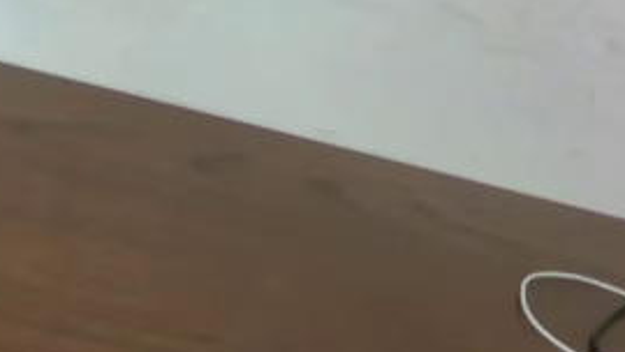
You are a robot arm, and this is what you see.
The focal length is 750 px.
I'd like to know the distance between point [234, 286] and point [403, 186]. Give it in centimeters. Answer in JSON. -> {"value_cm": 22.6}
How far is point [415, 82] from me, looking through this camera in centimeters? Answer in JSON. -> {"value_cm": 62.5}
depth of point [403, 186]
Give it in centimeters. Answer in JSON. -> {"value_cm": 61.1}
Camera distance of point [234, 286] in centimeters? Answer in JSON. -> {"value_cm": 42.1}
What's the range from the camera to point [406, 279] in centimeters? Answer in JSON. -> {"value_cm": 49.1}
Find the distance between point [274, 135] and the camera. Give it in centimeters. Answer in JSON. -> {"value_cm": 62.2}
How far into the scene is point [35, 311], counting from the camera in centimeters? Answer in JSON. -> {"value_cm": 34.7}
